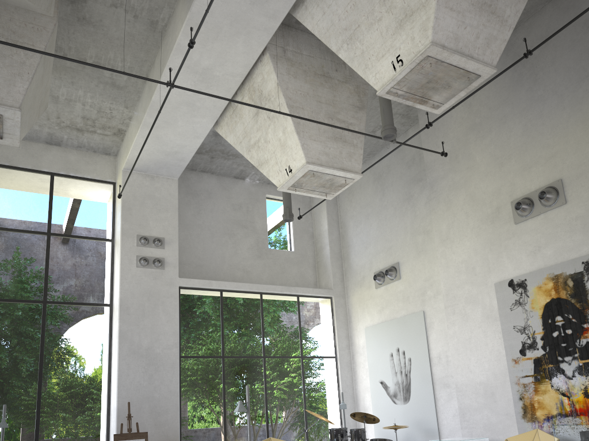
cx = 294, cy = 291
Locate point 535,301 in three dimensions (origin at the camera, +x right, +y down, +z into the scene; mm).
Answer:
(4254, 196, 8927)

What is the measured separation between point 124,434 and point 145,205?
5531 millimetres

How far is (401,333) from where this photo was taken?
1264 centimetres

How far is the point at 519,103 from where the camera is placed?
9.51 meters

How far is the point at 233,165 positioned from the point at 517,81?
24.8 feet

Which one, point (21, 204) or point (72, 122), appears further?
point (21, 204)

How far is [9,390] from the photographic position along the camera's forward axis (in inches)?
850

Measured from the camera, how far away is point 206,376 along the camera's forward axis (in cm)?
2758

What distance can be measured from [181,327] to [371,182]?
776 inches

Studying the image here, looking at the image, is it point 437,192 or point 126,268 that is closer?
point 437,192

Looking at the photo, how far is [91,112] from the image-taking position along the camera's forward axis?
11.4 metres

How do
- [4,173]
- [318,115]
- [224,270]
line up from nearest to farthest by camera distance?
1. [318,115]
2. [224,270]
3. [4,173]

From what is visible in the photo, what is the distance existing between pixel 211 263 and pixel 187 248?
0.78 meters

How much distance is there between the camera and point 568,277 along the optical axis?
8.42 metres

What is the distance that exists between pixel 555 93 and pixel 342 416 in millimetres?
9175

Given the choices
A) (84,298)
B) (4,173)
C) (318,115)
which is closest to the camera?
(318,115)

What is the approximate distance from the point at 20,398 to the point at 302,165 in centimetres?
1900

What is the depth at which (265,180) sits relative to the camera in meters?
15.3

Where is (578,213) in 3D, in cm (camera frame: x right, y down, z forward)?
(470, -128, 835)

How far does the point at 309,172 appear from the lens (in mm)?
8949

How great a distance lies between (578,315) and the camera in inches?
323

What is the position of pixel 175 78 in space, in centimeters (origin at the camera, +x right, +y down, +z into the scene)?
(-186, -332, 789)

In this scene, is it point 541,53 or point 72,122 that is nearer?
point 541,53
